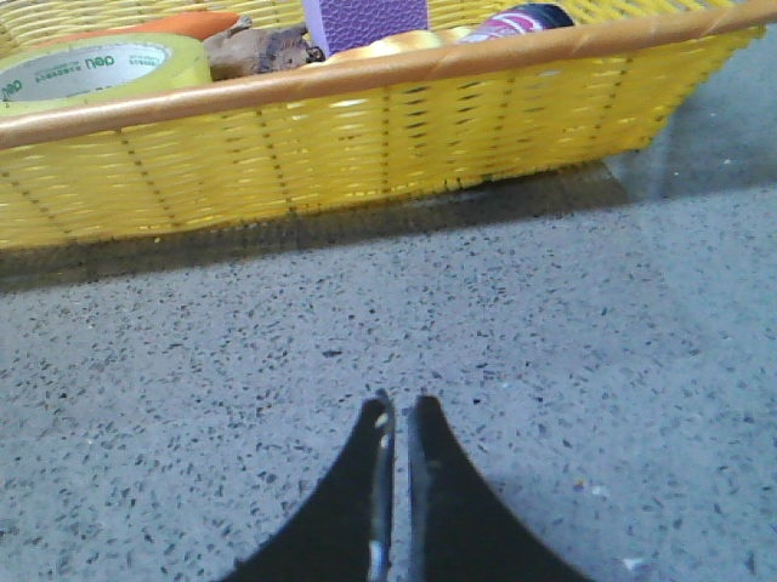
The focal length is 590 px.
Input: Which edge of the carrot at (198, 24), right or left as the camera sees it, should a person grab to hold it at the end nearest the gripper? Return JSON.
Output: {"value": "right"}
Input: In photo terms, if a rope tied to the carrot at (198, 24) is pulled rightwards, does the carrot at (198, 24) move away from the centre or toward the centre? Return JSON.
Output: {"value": "toward the centre"}
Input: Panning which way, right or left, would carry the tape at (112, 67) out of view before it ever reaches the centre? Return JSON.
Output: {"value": "right"}
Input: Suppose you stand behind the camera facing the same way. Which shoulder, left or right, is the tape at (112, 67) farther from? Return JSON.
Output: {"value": "right"}
